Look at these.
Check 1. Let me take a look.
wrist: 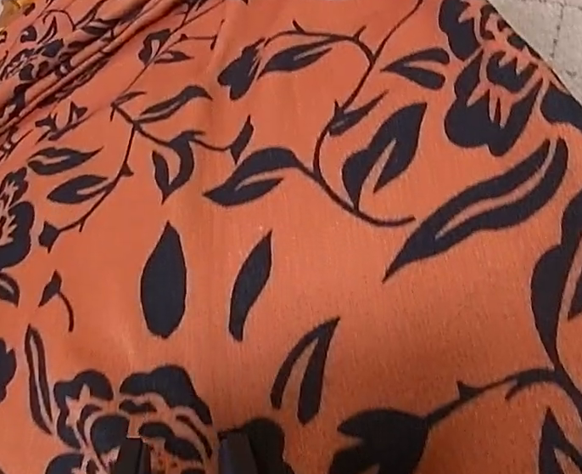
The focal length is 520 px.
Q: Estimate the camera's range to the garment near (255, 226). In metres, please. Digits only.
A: 0.146
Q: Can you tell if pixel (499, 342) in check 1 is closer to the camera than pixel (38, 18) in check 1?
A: Yep.
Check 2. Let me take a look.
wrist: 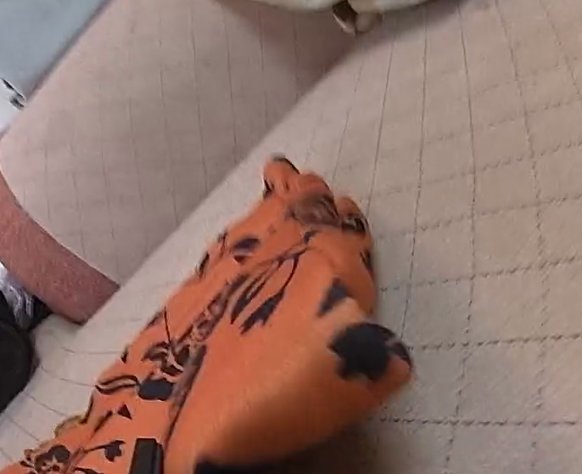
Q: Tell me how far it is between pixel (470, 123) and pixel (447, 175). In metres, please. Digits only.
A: 0.040
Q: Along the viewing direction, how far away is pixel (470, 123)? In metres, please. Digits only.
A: 0.286
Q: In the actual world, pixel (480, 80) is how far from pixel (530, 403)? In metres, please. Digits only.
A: 0.212
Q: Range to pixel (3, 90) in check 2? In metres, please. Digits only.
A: 0.658
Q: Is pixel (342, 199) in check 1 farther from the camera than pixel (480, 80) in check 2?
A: Nope.
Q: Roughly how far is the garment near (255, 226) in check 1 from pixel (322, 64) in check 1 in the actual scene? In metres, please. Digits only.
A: 0.064
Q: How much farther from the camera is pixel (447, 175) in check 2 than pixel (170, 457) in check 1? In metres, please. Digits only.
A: 0.148
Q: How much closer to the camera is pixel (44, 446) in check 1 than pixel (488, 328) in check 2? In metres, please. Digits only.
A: 0.057
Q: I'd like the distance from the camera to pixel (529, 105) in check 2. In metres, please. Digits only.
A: 0.261
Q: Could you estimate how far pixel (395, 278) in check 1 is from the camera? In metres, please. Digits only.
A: 0.119
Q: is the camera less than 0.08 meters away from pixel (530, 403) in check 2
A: Nope.
